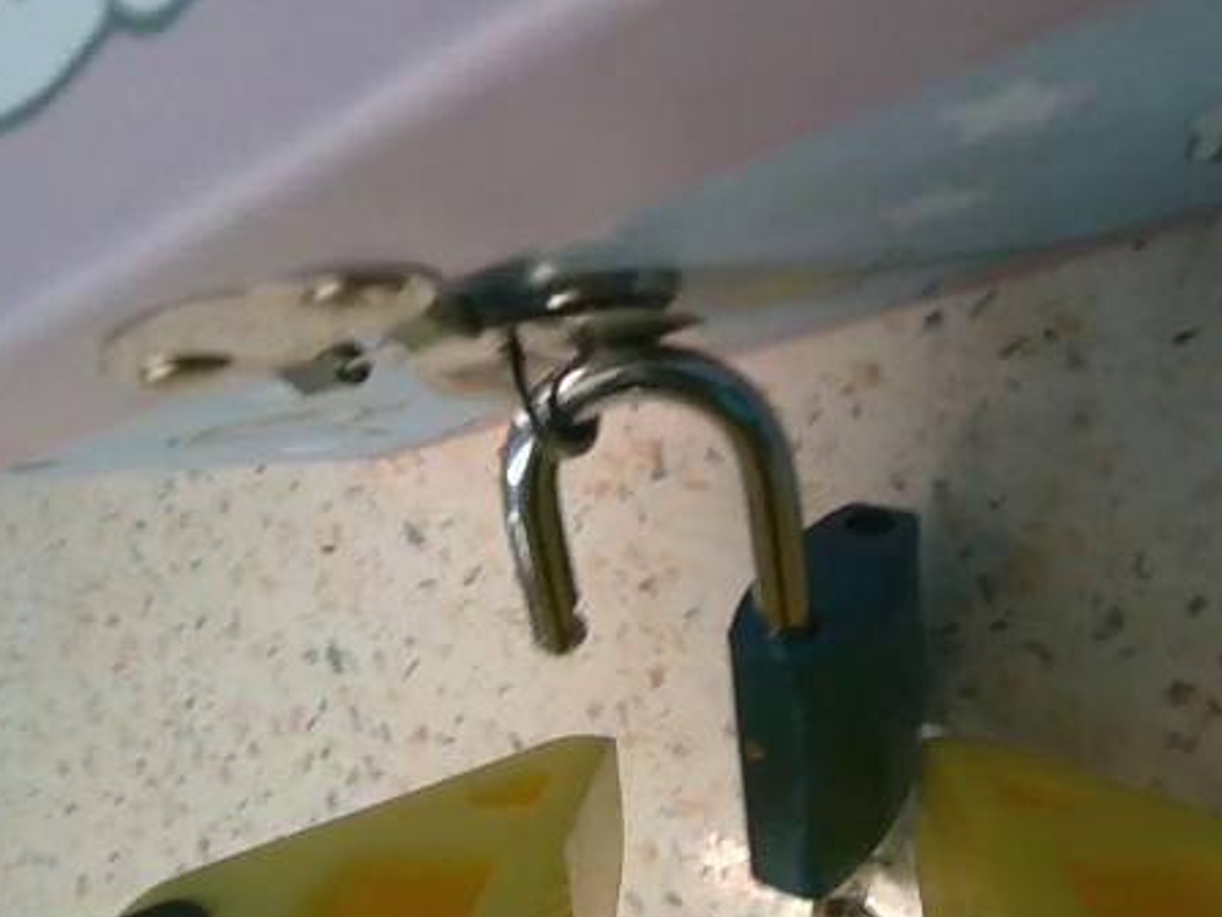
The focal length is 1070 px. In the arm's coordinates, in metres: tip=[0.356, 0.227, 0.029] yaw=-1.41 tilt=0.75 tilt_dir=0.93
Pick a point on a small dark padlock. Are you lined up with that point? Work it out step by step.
Small dark padlock: pixel (830, 694)
Going straight down, the gripper lands at: (767, 789)
Offset right in the picture ≈ 0.010 m
Offset up in the picture ≈ 0.011 m
Picture right, in the arm's axes = (cos(yaw), sin(yaw)) = (cos(-1.41), sin(-1.41)) = (0.160, -0.987)
Picture up, in the arm's axes = (-sin(yaw), cos(yaw)) = (0.987, 0.160)
Move = offset right × picture right + offset up × picture up = 0.010 × (0.160, -0.987) + 0.011 × (0.987, 0.160) = (0.012, -0.008) m
Goal = tip + move = (0.356, 0.227) + (0.012, -0.008) = (0.368, 0.219) m
Length of the move = √(0.012² + (-0.008)²) = 0.014 m
Lined up (within 0.02 m)? 0.014 < 0.02, so yes
